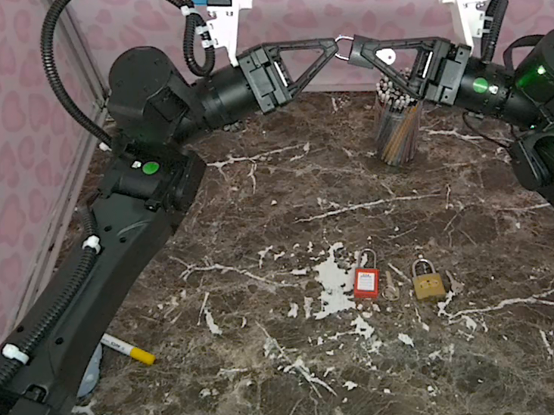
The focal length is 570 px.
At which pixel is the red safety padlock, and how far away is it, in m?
(368, 283), 0.925 m
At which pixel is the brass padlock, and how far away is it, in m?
(428, 284), 0.929 m
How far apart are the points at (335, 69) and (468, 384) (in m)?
0.538
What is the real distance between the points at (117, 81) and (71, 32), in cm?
72.2
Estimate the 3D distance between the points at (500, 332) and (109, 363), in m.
0.606
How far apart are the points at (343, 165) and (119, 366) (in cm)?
51.1
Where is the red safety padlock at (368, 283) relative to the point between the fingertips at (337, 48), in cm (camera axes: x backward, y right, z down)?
-32.1, 4.9, 33.3
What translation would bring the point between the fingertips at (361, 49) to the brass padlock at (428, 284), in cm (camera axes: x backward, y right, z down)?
-33.0, 12.3, 33.5
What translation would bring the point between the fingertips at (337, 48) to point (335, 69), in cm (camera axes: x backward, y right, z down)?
-0.3, -0.2, 2.1
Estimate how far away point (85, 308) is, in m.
0.452
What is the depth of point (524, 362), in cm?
86.0
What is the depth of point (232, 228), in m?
1.015
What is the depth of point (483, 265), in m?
0.964
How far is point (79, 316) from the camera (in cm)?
44.7
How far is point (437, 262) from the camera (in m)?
0.962
